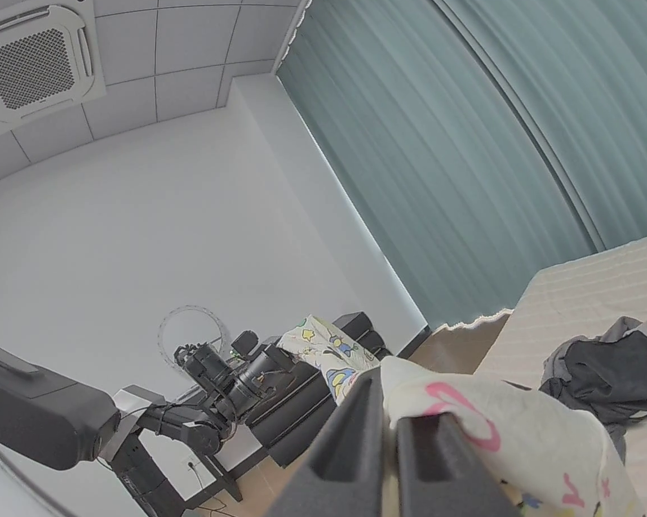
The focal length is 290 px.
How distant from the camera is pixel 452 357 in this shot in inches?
75.50

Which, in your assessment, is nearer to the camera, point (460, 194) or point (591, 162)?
point (591, 162)

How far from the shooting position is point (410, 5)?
50.13 inches

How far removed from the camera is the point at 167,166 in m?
2.407

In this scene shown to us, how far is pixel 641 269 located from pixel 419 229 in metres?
1.534

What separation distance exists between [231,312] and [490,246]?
195.9 cm

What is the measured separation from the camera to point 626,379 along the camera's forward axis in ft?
1.068

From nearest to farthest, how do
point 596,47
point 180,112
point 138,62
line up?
point 596,47, point 138,62, point 180,112

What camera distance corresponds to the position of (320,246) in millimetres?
2406

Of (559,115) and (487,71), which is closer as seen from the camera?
(559,115)

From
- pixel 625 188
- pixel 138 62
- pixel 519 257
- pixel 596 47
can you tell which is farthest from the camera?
pixel 138 62

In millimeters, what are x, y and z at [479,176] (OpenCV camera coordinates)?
(902, -468, 1493)

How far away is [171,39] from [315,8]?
114.0 cm

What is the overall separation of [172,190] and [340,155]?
1.487 m

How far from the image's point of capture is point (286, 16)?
195.5 cm

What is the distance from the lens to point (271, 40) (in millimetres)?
2179

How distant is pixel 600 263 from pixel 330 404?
6.179 feet

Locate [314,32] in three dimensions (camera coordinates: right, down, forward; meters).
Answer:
(-0.145, -1.817, 1.971)

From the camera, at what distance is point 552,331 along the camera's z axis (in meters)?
0.795

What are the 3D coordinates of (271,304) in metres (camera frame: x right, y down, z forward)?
(-0.431, 0.378, 2.437)

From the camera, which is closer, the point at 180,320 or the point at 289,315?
the point at 180,320

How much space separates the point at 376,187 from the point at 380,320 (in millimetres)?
1095

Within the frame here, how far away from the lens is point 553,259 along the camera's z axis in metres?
1.326
